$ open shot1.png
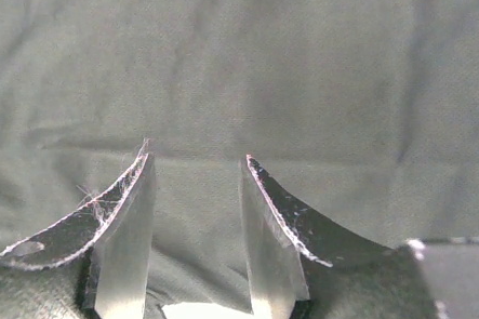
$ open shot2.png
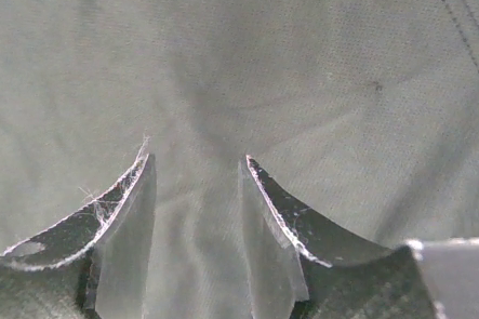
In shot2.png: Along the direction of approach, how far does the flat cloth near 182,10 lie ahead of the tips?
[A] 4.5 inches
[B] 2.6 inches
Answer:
[B]
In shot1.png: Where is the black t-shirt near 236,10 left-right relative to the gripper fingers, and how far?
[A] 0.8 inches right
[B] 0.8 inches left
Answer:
[A]
